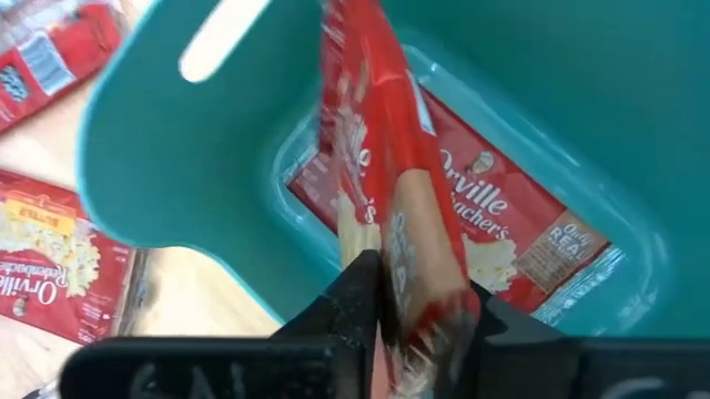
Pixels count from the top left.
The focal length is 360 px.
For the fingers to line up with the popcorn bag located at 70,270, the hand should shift 21.4 centimeters left.
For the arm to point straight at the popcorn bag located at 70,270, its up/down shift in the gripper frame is 7.9 centimeters down.
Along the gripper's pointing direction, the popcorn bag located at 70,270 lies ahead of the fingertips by 12.4 centimeters.
